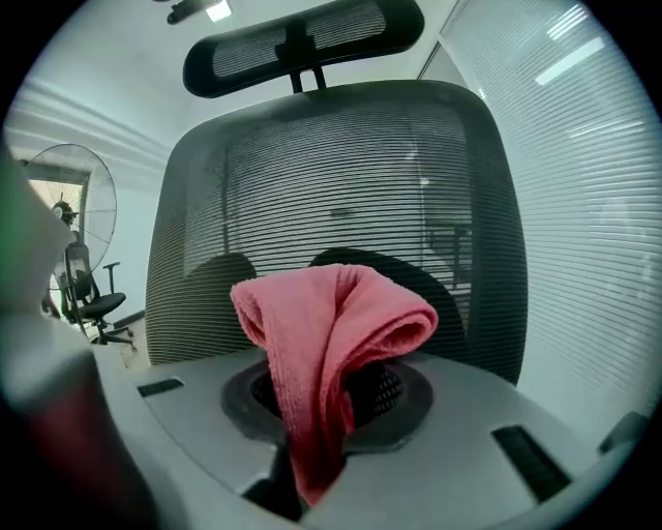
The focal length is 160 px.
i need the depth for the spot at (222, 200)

158 millimeters

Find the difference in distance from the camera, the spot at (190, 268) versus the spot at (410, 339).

76 millimeters

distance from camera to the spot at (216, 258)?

142 millimeters

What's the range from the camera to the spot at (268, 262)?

136 millimeters

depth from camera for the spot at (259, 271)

135 millimeters

